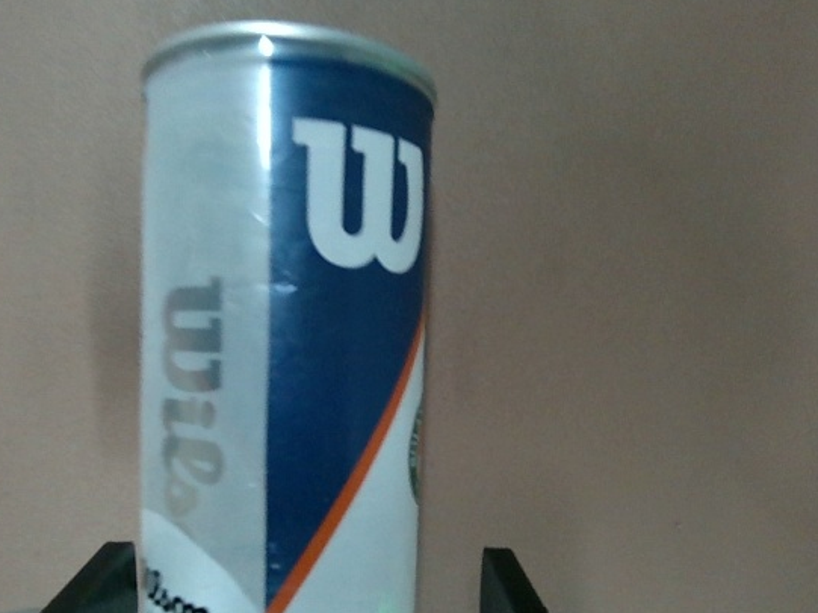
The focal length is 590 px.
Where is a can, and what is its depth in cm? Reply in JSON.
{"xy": [286, 162], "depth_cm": 12.1}
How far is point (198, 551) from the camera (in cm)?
12.9
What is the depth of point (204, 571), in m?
0.129
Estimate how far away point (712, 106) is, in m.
0.202
